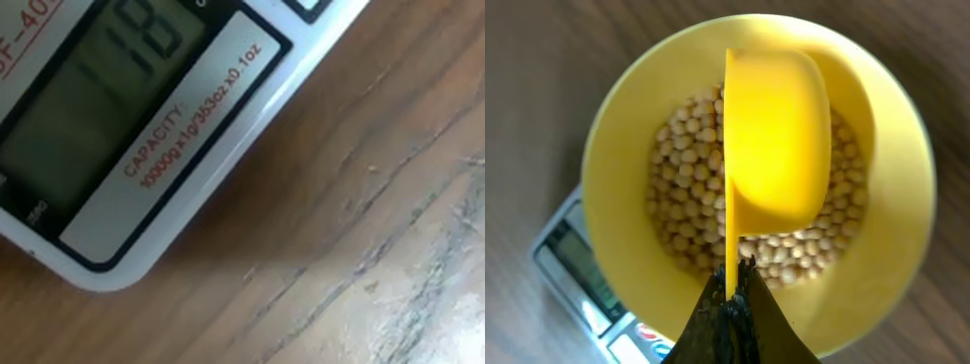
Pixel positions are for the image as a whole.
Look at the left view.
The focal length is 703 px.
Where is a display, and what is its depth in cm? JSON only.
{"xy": [93, 76], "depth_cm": 15.1}
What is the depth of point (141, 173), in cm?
15.6
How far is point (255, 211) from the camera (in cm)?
17.5
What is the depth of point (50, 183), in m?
0.15
